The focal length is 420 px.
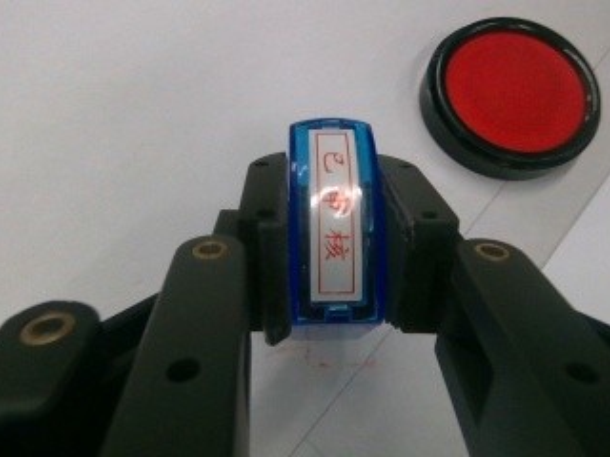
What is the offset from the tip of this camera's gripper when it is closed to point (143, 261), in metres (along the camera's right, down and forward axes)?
(-0.062, 0.017, 0.041)

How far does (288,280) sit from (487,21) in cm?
14.4

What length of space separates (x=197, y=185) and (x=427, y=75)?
0.329 ft

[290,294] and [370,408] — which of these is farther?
[370,408]

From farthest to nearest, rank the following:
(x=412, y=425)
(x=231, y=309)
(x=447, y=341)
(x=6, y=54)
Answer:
(x=6, y=54)
(x=412, y=425)
(x=447, y=341)
(x=231, y=309)

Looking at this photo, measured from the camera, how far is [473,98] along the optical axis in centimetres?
16.0

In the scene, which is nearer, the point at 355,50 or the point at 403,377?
the point at 403,377

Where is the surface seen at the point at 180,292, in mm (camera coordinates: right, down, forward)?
(-21, 11, 68)

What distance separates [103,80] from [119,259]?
7.8 cm

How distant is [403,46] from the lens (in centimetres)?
18.1

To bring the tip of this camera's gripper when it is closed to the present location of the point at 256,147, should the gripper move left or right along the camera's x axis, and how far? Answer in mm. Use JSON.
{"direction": "left", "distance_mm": 23}

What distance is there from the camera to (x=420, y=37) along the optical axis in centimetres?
18.3

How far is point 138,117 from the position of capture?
16.6cm

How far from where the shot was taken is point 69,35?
177 millimetres

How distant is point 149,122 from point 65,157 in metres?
0.035

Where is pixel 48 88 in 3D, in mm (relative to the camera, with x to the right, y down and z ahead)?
(-106, -58, 169)

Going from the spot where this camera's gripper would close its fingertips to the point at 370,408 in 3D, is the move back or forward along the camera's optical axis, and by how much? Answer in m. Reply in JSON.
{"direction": "forward", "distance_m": 0.028}

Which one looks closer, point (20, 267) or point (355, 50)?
point (20, 267)

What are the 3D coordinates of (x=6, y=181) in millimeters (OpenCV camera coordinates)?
(-114, -18, 156)

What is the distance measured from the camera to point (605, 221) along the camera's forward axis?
15.9 centimetres

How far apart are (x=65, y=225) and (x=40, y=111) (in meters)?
0.052

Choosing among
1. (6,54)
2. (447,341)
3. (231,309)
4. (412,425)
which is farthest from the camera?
(6,54)

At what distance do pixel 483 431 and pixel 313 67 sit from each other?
0.496 ft

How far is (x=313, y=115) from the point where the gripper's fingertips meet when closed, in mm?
74

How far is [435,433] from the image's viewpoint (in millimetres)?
134

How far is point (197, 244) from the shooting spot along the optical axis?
0.082 m

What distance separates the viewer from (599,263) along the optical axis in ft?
0.506
